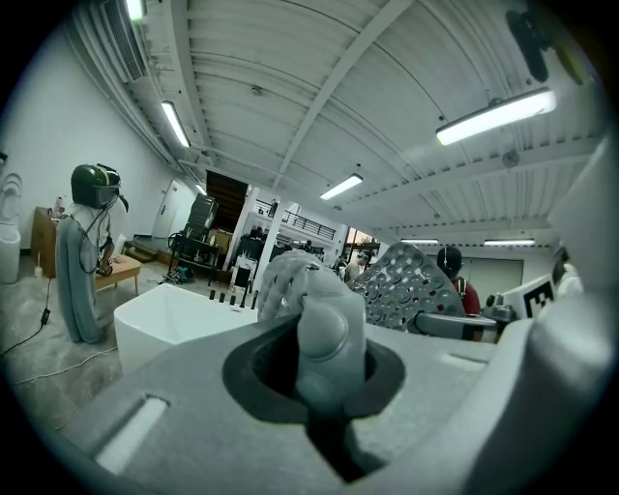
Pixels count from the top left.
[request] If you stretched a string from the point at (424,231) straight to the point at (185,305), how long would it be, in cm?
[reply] 492.1 cm.
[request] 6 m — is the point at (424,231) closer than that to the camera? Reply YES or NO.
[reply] YES.
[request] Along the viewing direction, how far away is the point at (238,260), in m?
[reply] 2.901 m.
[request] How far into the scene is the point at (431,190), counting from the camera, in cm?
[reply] 197.5 cm.
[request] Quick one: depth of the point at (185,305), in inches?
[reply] 39.0 in.
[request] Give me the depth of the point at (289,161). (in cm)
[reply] 252.1 cm.
